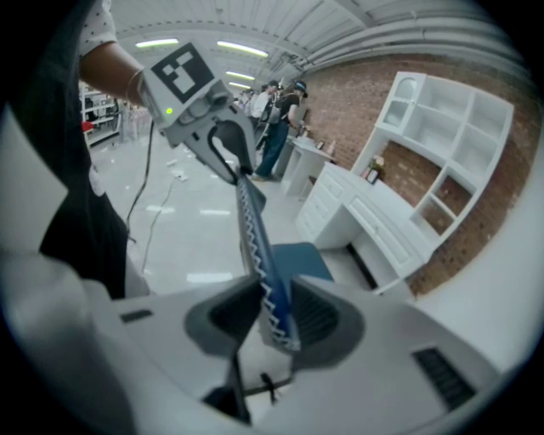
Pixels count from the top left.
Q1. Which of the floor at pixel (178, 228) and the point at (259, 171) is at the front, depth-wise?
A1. The floor at pixel (178, 228) is the nearer one.

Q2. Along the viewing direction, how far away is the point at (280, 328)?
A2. 0.084 meters.

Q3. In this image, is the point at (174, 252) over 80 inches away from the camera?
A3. no

